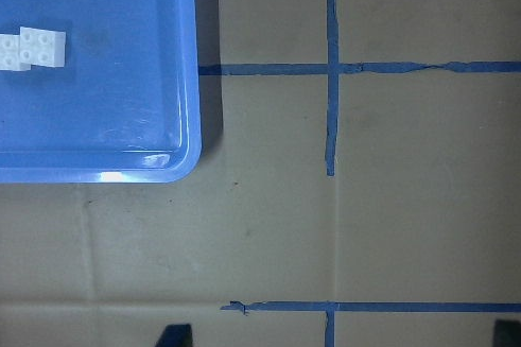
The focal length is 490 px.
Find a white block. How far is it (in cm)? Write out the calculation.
Location: (42, 46)
Edges: (39, 65), (44, 29)
Span in the image = √((44 − 39)² + (65 − 29)²) = 36 px
True span ≈ 3.2 cm
Depth = focal length × true span / span in the image = 490 × 3.2 / 36 = 43.6 cm
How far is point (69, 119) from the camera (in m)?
0.473
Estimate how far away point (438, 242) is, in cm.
49.0
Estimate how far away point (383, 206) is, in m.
0.483
